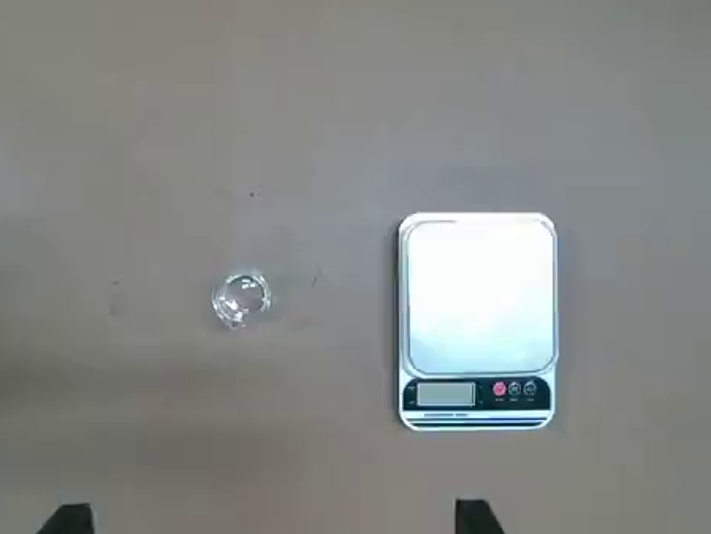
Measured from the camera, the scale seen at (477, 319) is 0.568 m away.
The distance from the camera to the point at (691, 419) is 0.612 m.
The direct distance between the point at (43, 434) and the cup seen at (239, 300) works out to 0.230 m.
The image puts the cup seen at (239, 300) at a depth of 0.580 m.
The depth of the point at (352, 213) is 0.590 m.
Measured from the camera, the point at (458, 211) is 0.597 m away.
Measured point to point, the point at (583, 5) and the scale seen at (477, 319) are 0.319 m apart.
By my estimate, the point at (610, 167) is 0.609 m from the camera.
